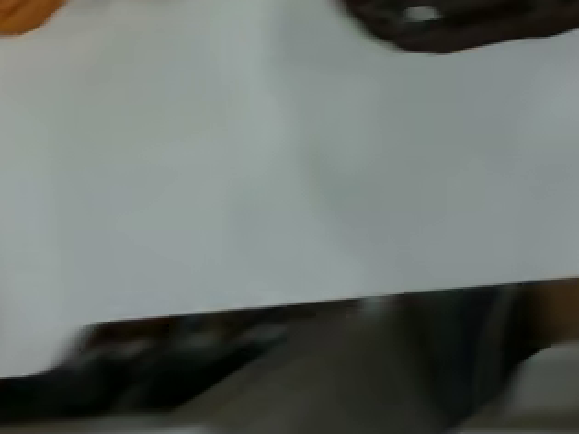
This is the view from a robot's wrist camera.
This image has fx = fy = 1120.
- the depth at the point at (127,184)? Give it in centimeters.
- 52.1 cm
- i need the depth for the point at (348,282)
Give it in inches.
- 18.2 in
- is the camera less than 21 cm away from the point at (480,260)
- Nope
